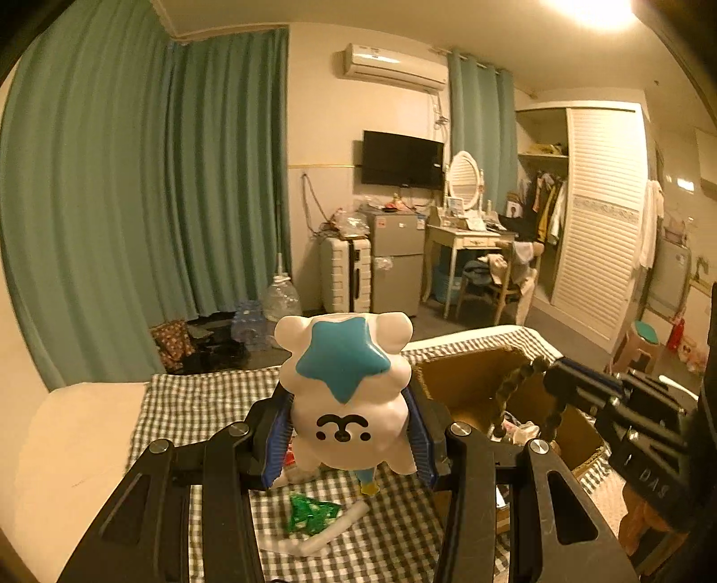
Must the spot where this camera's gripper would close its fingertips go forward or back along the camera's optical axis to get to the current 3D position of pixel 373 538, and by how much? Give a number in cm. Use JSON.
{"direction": "forward", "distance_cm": 15.5}

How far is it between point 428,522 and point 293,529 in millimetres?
194

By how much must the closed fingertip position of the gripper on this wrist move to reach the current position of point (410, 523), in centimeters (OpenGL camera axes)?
(9.3, -27.8, -17.3)

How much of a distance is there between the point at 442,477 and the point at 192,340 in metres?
1.912

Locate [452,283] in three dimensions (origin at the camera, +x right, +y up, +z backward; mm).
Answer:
(823, 189, -2039)

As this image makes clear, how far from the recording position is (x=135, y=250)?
1.195 metres

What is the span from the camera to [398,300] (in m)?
2.023

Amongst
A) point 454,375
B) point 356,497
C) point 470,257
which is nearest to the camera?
point 356,497

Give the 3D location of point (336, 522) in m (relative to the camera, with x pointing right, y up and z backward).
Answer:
(-0.014, -0.304, -0.305)

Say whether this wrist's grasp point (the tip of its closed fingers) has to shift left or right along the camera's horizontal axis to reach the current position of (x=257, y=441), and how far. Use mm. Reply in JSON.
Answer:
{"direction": "left", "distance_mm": 26}

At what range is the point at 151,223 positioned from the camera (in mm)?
1408

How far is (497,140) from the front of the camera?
2.012 m

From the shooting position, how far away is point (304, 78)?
1.538 meters

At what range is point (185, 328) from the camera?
1.659 meters

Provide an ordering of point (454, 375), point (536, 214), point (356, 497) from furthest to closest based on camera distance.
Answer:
point (536, 214) > point (454, 375) > point (356, 497)

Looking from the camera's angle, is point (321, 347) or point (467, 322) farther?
point (467, 322)

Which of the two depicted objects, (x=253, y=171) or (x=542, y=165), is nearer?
(x=253, y=171)

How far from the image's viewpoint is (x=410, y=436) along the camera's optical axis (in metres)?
0.088

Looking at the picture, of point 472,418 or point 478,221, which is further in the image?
point 478,221

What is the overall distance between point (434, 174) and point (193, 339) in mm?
2239

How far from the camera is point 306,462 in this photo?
101 millimetres

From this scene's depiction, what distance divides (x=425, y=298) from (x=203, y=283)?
1876 millimetres

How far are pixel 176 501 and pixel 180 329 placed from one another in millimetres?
1872

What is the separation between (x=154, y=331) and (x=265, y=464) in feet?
5.829

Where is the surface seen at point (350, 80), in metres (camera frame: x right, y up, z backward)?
(0.029, 1.766, -1.612)

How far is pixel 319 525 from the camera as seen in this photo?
11.71 inches

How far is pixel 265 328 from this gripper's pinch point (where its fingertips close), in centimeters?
164.0
